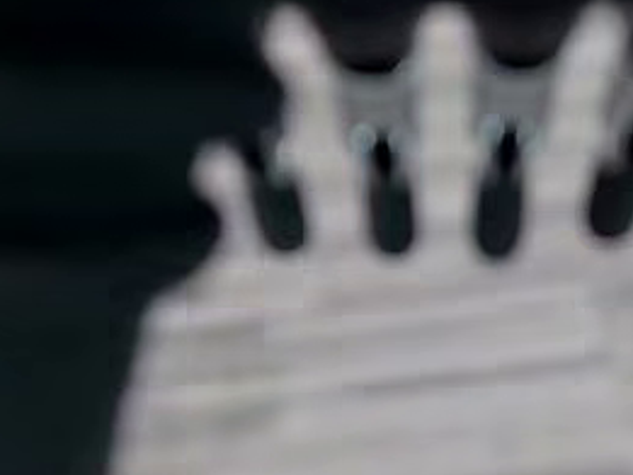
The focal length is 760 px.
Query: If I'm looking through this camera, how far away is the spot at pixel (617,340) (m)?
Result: 0.638 m, roughly.
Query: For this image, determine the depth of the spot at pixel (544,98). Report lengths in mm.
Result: Depth: 123 mm.
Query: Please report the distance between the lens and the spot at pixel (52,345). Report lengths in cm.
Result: About 14.2 cm.
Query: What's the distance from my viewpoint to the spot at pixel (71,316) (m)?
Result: Somewhere near 0.138 m.
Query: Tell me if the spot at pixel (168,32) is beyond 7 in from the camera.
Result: No
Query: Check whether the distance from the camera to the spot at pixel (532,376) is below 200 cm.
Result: Yes
